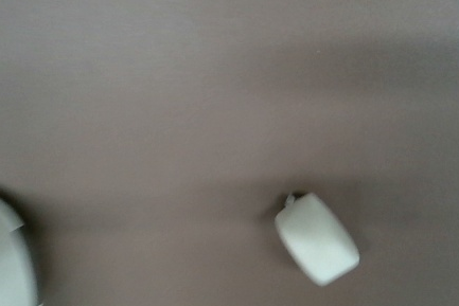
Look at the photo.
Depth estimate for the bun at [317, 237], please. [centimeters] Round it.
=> 28 centimeters
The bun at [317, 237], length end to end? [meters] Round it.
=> 0.07 meters
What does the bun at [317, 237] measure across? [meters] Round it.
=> 0.04 meters
